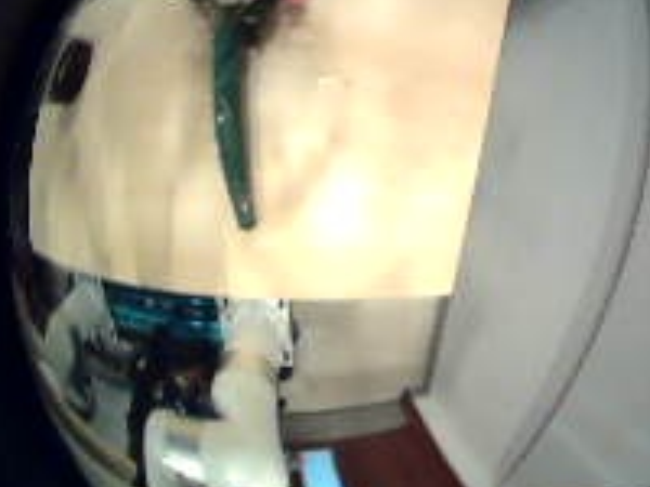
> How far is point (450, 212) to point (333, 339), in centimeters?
My estimate is 113.1 centimeters.
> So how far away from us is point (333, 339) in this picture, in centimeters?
135.4 centimeters or so.
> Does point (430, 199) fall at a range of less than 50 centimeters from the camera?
yep
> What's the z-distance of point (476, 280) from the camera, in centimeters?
I'd estimate 95.2 centimeters.
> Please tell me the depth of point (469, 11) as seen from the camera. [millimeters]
Point (469, 11) sits about 275 millimeters away.
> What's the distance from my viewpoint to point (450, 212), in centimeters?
Depth: 40.1 centimeters.
